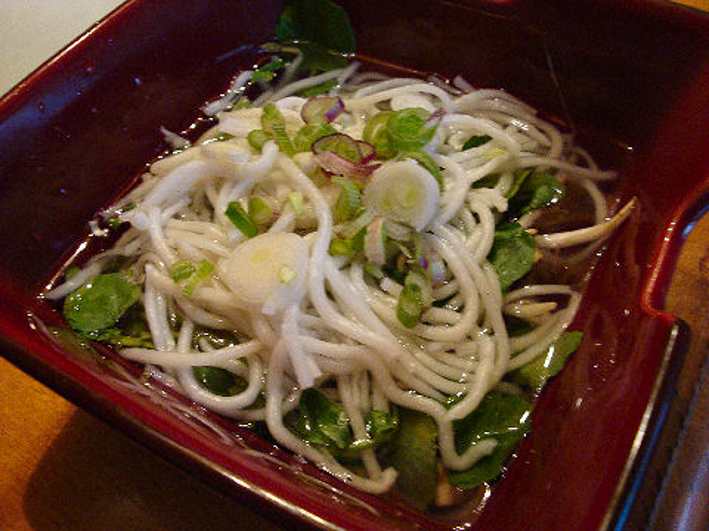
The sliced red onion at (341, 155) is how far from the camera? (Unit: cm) 29.3cm
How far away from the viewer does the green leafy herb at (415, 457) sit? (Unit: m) 0.264m
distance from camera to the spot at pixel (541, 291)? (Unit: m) 0.294m
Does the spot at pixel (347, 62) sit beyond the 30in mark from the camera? nope
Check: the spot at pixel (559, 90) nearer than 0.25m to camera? nope
